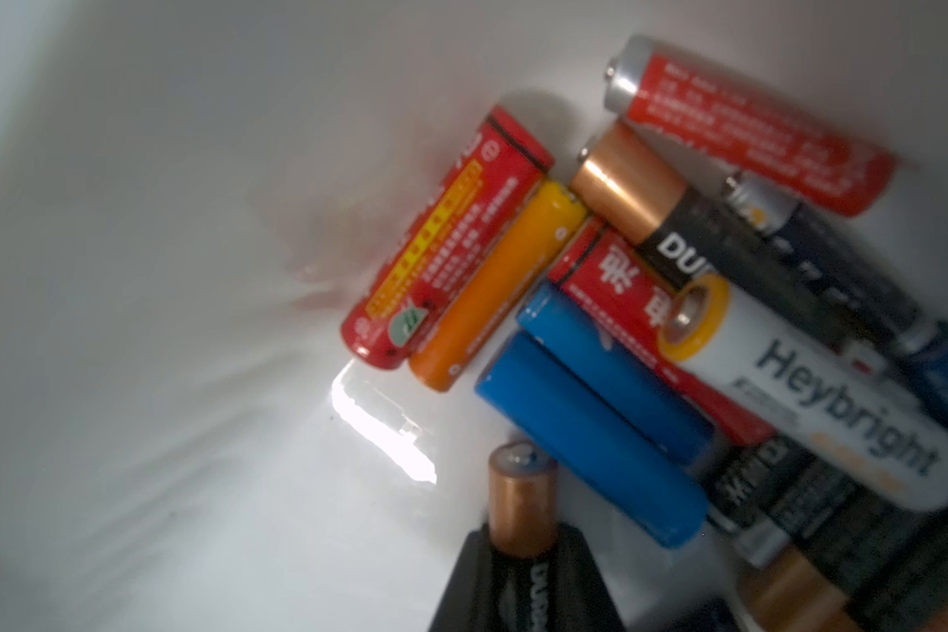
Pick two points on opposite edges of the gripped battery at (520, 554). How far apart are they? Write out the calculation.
Real size: about 1.2 cm
Opposite edges: (495, 555), (552, 553)
Size in pixels = sqrt((552 - 495)^2 + (555 - 553)^2) = 57 px
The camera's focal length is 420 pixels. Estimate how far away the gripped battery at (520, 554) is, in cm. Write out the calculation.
Distance = focal length * real size / size in pixels = 420 * 1.2 / 57 = 8.8 cm
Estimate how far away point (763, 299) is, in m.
0.07
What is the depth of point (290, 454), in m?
0.10
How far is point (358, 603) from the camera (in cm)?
10.3
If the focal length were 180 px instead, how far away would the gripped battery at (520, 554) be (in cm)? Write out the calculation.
Distance = focal length * real size / size in pixels = 180 * 1.2 / 57 = 3.8 cm
